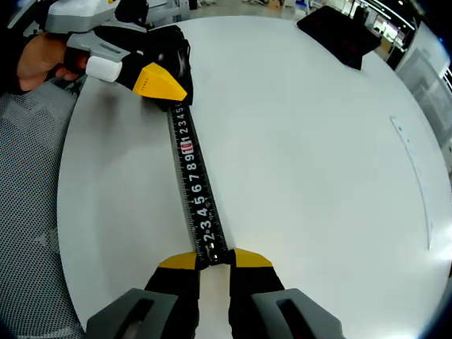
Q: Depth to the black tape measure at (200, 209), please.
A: 11.9 cm
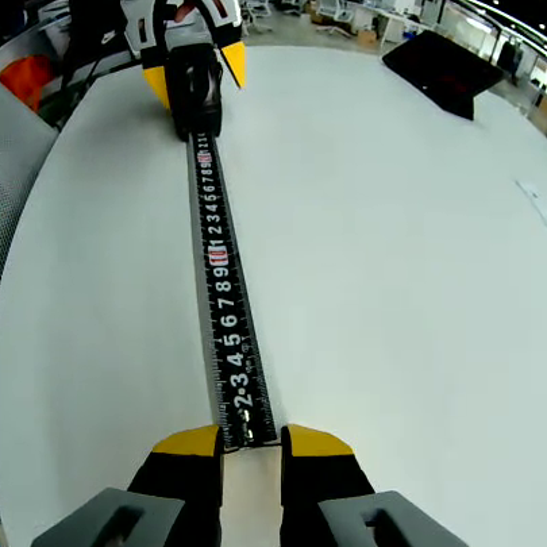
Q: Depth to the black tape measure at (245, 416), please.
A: 11.7 cm
